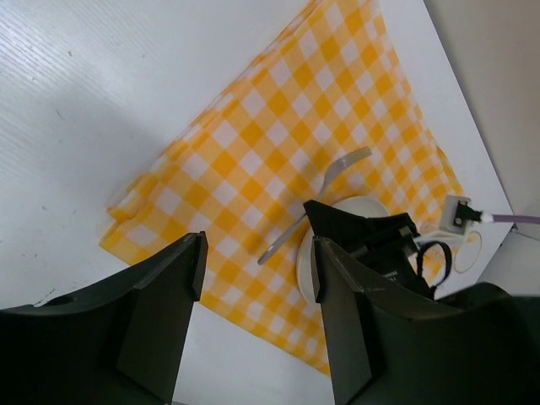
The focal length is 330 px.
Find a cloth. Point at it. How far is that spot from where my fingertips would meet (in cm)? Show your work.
Where the fingertips would meet: pixel (256, 242), depth ≈ 14.9 cm
Cloth: pixel (325, 93), depth ≈ 44.3 cm
Forward = object depth - fingertip depth = 44.3 - 14.9 = 29.4 cm
Right of the fingertips ≈ 8.0 cm
Down from the fingertips ≈ -16.7 cm
Total distance = √(forward² + right² + down²) = √(29.4² + 8.0² + (-16.7)²) = 34.7 cm
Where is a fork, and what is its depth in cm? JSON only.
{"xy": [338, 166], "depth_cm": 49.0}
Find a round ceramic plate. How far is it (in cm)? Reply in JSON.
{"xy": [363, 206], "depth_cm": 52.9}
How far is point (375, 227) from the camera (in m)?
0.348
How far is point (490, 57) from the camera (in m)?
0.509
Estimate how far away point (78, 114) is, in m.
0.316
